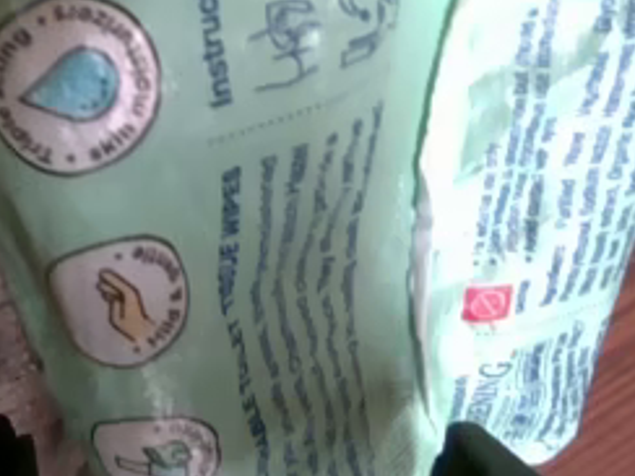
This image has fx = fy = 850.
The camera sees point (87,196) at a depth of 2.5 inches.
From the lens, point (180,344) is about 3.0 inches away.
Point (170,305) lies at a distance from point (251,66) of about 0.9 inches.
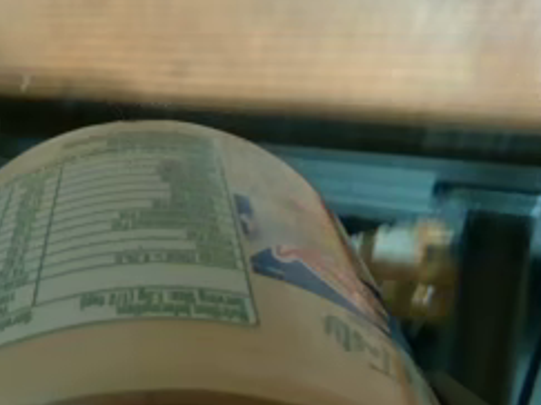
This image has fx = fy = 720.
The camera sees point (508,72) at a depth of 9.4 inches.
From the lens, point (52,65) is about 12.5 inches away.
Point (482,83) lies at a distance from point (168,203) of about 7.3 inches.
